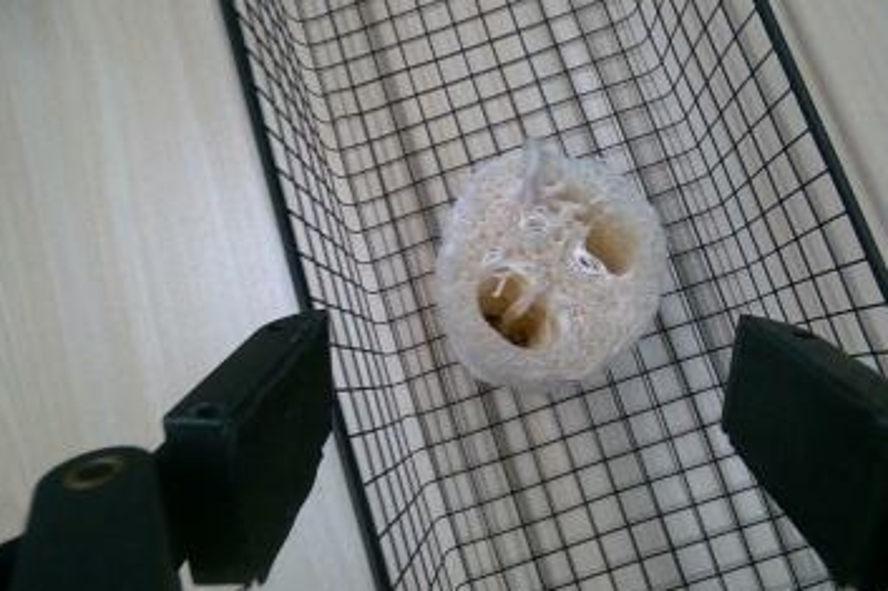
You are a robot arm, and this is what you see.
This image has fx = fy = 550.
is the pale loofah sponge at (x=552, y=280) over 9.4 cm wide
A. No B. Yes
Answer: A
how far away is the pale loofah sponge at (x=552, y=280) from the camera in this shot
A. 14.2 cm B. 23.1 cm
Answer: A
